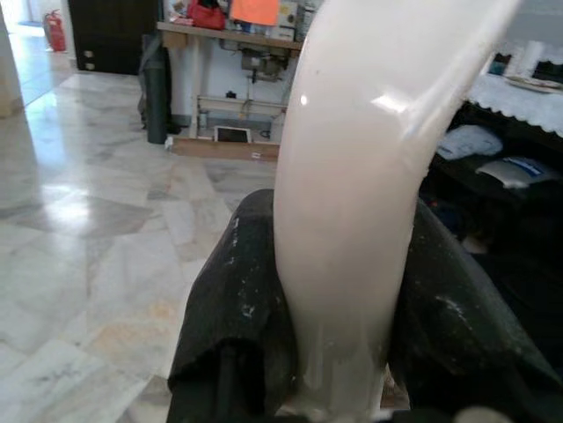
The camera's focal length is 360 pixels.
Operator: How much further from the lens than point (291, 280) is point (62, 308)? Reply in plain English.
Robot: Close to 101.9 cm.
Operator: At what distance from the camera does point (394, 314) appear? Reply in plain English.
Robot: I'd estimate 6.1 cm.
Operator: Which is further into the scene, point (535, 111) or point (37, 356)? Reply in plain English.
Robot: My answer is point (535, 111).
Operator: What's the camera depth reading for point (140, 396)? Reply in plain English.
Robot: Depth: 89.2 cm.
Operator: Is point (147, 374) less than 140 cm from the camera? Return a boolean.
Robot: true
